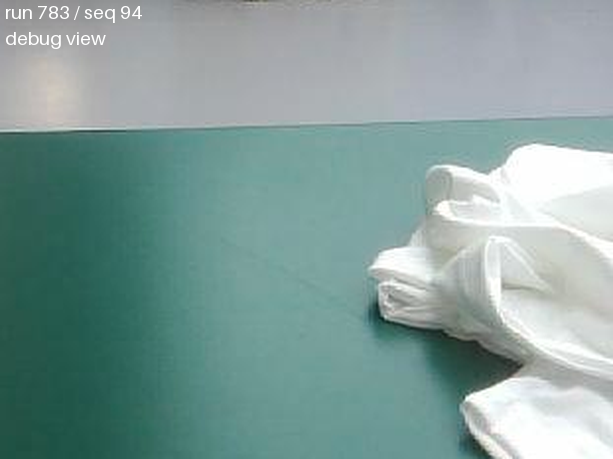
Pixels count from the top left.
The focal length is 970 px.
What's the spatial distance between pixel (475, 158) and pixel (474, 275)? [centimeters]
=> 24.1
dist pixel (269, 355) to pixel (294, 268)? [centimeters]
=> 8.6
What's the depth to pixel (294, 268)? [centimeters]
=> 51.4
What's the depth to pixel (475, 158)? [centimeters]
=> 66.4
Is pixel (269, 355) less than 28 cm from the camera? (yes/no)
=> No
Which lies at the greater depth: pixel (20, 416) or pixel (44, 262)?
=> pixel (44, 262)
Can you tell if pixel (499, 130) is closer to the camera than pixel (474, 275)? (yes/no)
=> No
